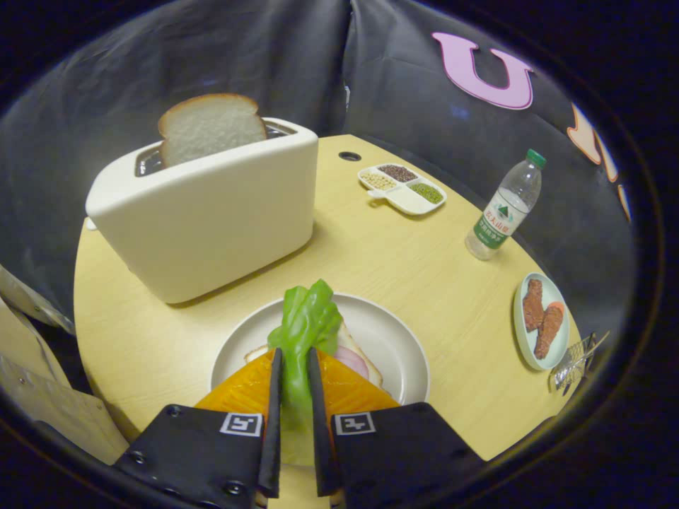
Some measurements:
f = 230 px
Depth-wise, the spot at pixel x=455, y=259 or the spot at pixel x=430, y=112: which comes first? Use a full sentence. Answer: Of the spot at pixel x=455, y=259 and the spot at pixel x=430, y=112, the camera is closer to the spot at pixel x=455, y=259.
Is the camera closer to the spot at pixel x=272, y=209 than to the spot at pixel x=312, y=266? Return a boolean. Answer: True
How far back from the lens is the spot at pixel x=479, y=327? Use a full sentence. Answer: From the viewpoint of this photo, the spot at pixel x=479, y=327 is 26.5 cm away.
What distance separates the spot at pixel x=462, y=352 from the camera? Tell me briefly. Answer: The spot at pixel x=462, y=352 sits 23.9 cm from the camera.
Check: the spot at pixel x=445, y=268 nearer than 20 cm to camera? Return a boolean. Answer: False
